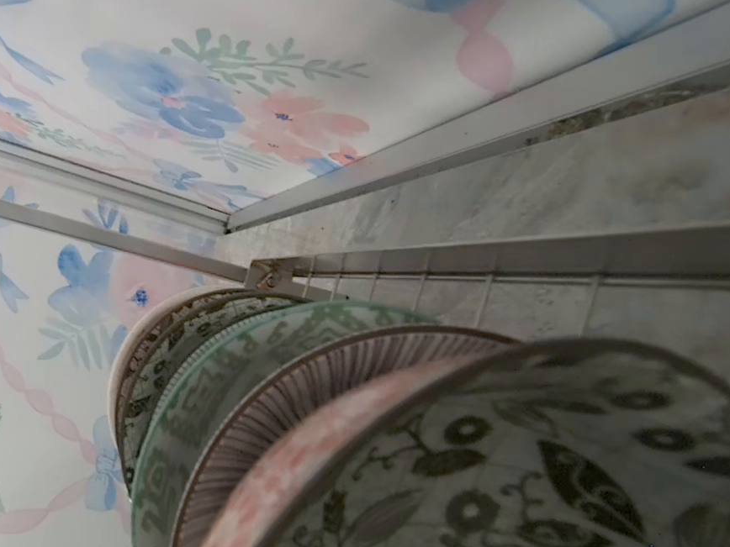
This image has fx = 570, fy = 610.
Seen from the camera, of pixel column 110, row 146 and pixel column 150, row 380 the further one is pixel column 110, row 146.
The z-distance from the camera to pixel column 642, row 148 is 236 mm.
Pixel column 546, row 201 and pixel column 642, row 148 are 37 mm apart.
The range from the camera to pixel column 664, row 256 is 214 mm.
